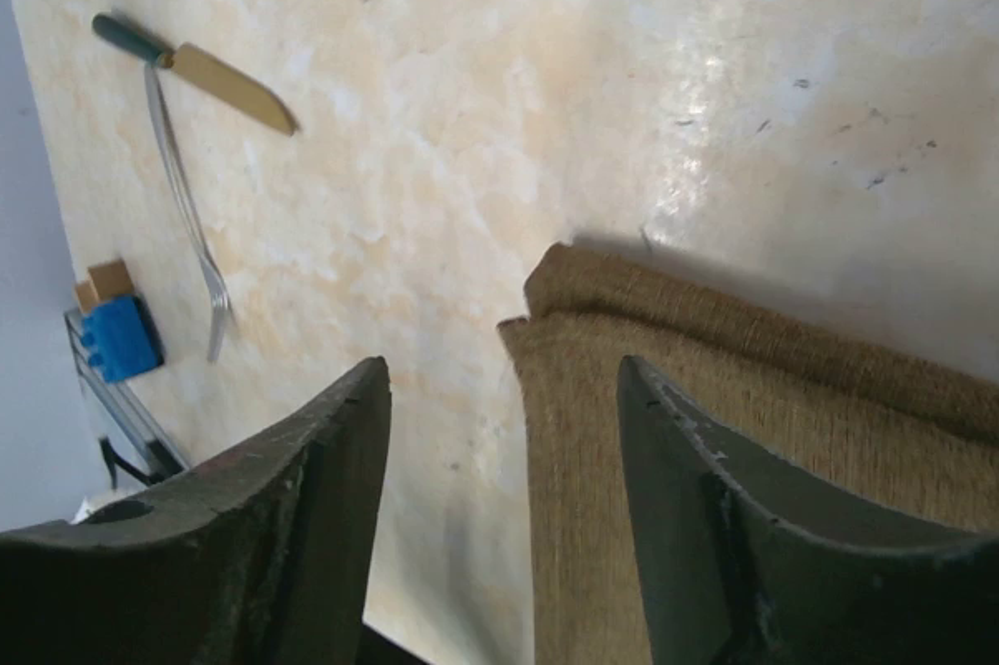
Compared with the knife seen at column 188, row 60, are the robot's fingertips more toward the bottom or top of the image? The robot's fingertips are nearer the bottom of the image than the knife seen at column 188, row 60.
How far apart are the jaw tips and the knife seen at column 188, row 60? About 27.6 cm from the knife seen at column 188, row 60.
